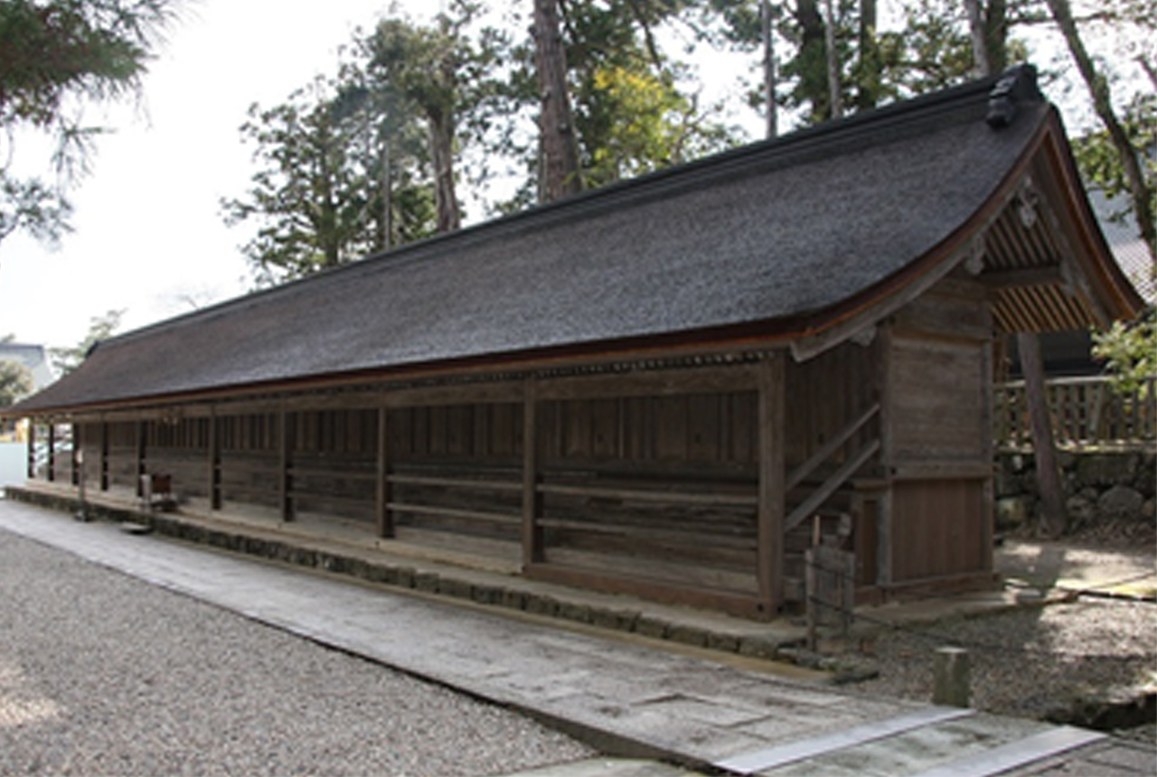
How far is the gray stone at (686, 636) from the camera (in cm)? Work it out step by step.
Edge pixels: (665, 630), (707, 638)
True size ≈ 32.4 cm
Apparent size = √((707 − 665)² + (638 − 630)²) = 43 px
Focal length ≈ 1030 px
Distance from the camera = focal length × true size / apparent size = 1030 × 32.4 / 43 = 776.1 cm
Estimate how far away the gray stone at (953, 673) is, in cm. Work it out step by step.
Edge pixels: (953, 646), (951, 706)
True size ≈ 34.0 cm
Apparent size = √((953 − 951)² + (706 − 646)²) = 60 px
Distance from the camera = focal length × true size / apparent size = 1030 × 34.0 / 60 = 583.7 cm
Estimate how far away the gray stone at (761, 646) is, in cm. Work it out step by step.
Edge pixels: (740, 643), (777, 649)
True size ≈ 26.0 cm
Apparent size = √((777 − 740)² + (649 − 643)²) = 37 px
Distance from the camera = focal length × true size / apparent size = 1030 × 26.0 / 37 = 723.8 cm
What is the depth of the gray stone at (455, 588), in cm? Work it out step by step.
Edge pixels: (437, 584), (475, 592)
True size ≈ 38.4 cm
Apparent size = √((475 − 437)² + (592 − 584)²) = 39 px
Distance from the camera = focal length × true size / apparent size = 1030 × 38.4 / 39 = 1014.2 cm
